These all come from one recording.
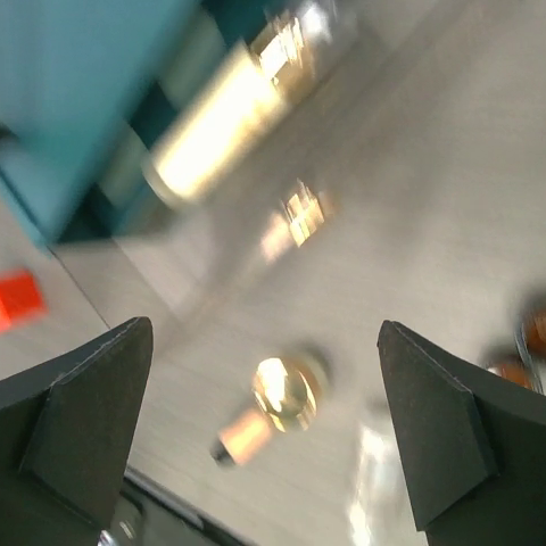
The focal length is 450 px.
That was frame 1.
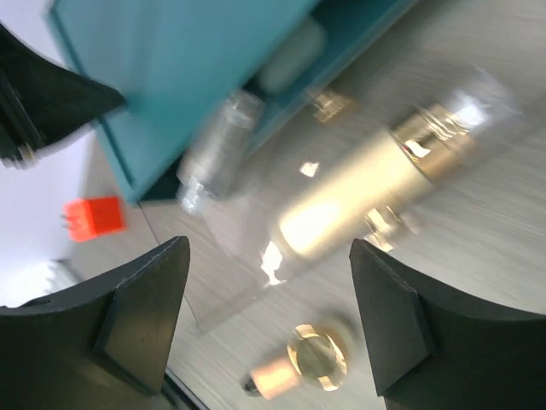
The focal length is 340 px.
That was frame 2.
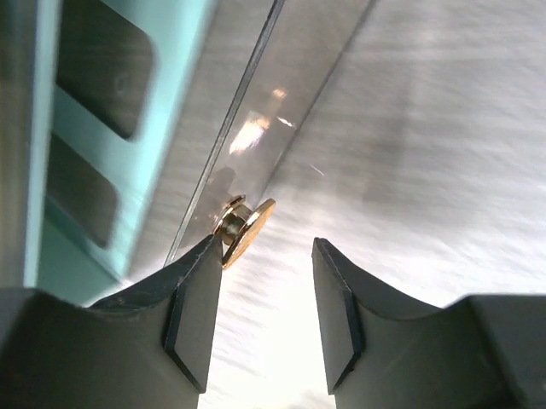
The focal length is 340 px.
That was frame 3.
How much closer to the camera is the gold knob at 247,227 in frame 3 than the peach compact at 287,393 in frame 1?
8.8 inches
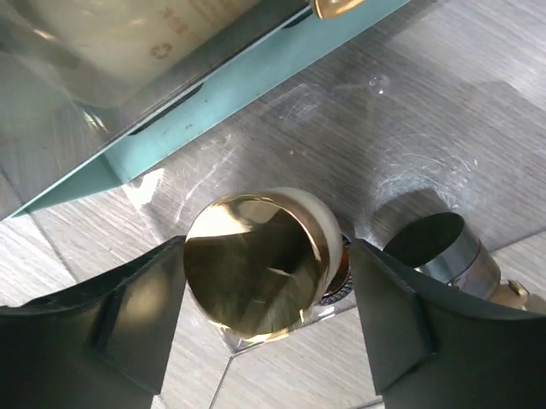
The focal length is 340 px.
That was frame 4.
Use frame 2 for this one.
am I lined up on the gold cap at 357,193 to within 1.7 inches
Nope
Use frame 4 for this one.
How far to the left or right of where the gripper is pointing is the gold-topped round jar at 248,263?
0.3 inches left
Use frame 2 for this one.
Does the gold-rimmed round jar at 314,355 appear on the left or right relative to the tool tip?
Right
